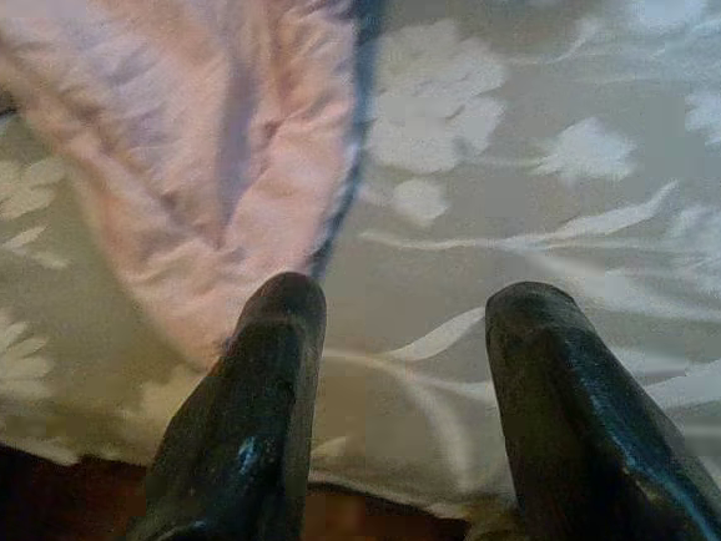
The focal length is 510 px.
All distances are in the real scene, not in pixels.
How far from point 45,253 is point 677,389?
0.32 metres

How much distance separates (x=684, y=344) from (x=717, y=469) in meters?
0.06

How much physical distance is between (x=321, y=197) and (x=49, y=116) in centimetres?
14.1

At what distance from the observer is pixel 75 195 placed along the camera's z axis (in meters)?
0.27

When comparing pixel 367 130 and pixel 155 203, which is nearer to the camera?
pixel 155 203

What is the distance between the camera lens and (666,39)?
31.8 centimetres

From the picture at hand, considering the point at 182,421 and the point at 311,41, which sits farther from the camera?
the point at 311,41

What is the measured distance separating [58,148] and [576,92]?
29.1 cm

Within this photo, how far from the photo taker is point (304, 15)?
0.28 meters

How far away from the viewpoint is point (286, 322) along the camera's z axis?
7.8 cm

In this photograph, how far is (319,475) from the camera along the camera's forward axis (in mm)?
265

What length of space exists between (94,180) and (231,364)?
224mm

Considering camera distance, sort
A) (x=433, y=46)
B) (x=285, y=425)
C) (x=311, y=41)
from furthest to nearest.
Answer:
(x=433, y=46) → (x=311, y=41) → (x=285, y=425)

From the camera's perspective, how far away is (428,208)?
0.27 m

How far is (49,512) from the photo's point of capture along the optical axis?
0.82 m

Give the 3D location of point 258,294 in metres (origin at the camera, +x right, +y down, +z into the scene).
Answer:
(-0.019, 0.005, 0.095)

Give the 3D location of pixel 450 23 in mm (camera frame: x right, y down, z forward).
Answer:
(59, -160, 326)

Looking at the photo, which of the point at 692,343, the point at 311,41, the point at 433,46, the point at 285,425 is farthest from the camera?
the point at 433,46

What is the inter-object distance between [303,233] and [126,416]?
0.450 feet

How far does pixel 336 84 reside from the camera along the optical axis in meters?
0.28

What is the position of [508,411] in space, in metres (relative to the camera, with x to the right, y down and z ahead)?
(0.026, 0.025, 0.089)

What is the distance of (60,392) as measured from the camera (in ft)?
0.88

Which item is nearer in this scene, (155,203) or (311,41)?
(155,203)
